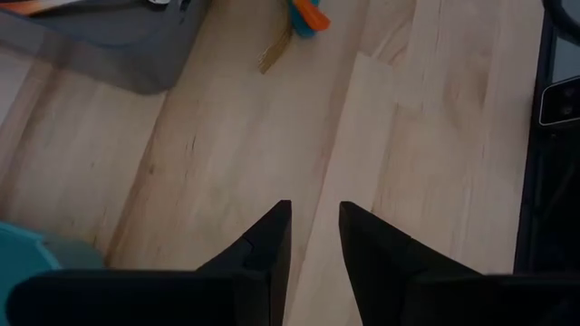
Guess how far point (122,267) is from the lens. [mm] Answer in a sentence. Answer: The range from the camera to point (122,267) is 198 mm.
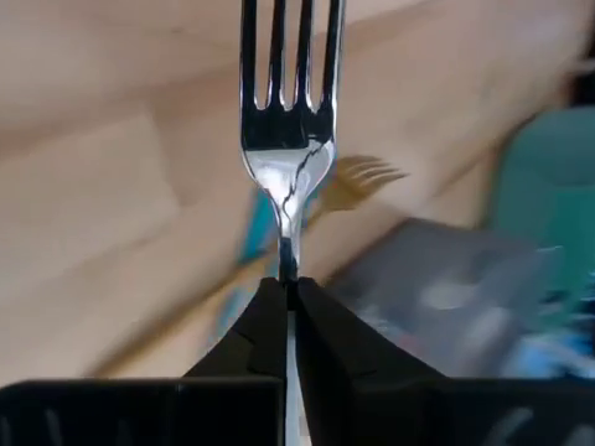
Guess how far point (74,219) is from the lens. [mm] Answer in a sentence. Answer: The range from the camera to point (74,219) is 128 mm.
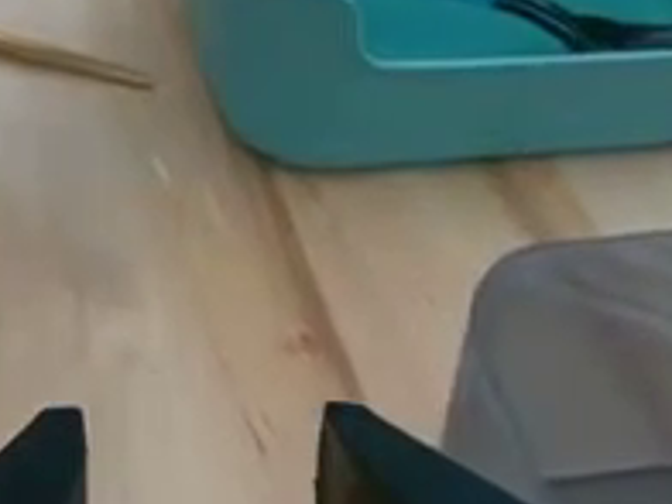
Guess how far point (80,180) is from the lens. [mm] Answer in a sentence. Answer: The range from the camera to point (80,180) is 341 mm.
